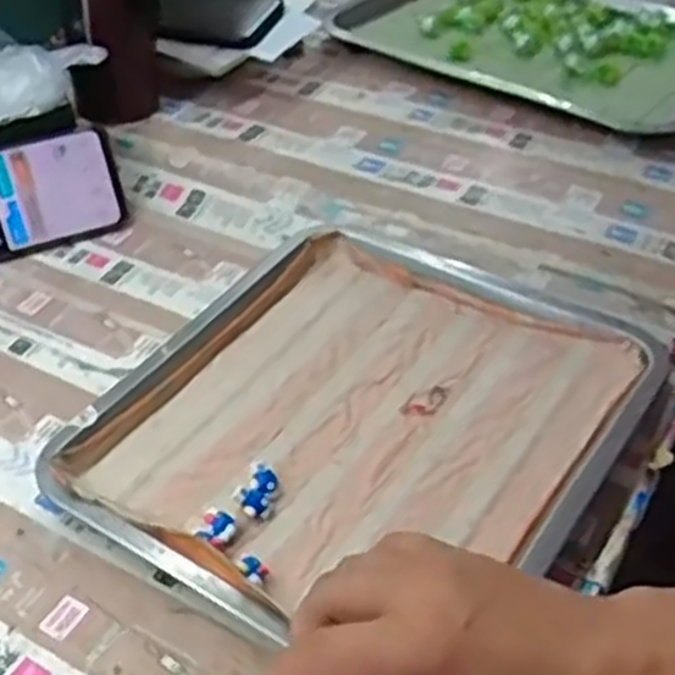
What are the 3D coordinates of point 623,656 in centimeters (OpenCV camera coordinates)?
(9.9, 11.3, 34.4)

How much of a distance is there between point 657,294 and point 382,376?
6.89 inches

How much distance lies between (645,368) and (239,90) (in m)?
0.419

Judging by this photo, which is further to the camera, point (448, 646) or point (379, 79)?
point (379, 79)

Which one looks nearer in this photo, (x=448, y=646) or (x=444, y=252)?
(x=448, y=646)

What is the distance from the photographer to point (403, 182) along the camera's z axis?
709 millimetres

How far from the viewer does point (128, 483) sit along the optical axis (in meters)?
0.523

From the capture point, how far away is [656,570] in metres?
1.371

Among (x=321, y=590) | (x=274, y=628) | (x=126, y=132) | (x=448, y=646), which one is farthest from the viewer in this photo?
(x=126, y=132)

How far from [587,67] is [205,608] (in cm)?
55.0

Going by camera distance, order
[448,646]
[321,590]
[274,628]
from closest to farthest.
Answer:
[448,646]
[321,590]
[274,628]

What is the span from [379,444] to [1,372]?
0.240m

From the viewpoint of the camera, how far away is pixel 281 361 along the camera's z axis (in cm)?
61.0

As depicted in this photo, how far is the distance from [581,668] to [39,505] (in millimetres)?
300

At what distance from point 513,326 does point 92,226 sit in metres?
0.309

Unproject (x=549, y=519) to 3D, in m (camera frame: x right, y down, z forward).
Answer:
(0.110, 0.097, 0.515)

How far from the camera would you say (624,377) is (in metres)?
0.580

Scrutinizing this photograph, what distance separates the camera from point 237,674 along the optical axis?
1.445 ft

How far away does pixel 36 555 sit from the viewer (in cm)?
48.4

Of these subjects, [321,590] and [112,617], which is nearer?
[321,590]

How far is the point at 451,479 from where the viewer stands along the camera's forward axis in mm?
531

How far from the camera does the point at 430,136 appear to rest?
76.0 cm

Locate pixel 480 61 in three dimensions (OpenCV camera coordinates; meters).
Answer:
(0.114, -0.225, 0.830)
